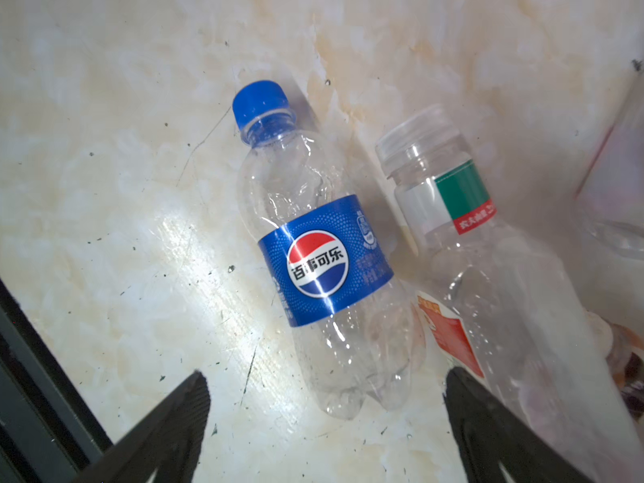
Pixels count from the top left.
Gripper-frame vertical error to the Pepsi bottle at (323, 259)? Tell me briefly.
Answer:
It's 2.6cm up in the gripper's frame.
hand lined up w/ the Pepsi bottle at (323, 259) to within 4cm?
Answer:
Yep.
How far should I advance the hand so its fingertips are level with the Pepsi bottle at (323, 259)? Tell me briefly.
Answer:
3.6cm in the pointing direction.
